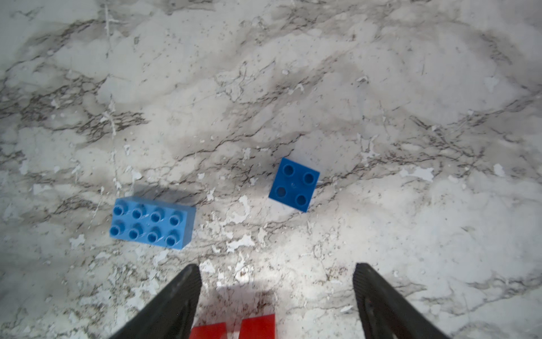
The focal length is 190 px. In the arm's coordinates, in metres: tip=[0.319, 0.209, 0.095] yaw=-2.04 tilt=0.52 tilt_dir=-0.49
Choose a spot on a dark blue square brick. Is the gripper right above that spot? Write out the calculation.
Dark blue square brick: pixel (294, 184)
Going straight down, the gripper lands at: (272, 230)
Error right in the image ~ 0.016 m
Error up in the image ~ 0.042 m
Image right, in the arm's axes = (cos(yaw), sin(yaw)) = (cos(-2.04), sin(-2.04)) = (-0.452, -0.892)
Image up, in the arm's axes = (-sin(yaw), cos(yaw)) = (0.892, -0.452)
Move = error right * image right + error up * image up = 0.016 * (-0.452, -0.892) + 0.042 * (0.892, -0.452) = (0.030, -0.033) m
Goal = tip + move = (0.319, 0.209) + (0.030, -0.033) = (0.349, 0.176) m
Length of the move = sqrt(0.030**2 + (-0.033)**2) = 0.045 m
Lined up (within 0.02 m)? 0.045 >= 0.02, so no
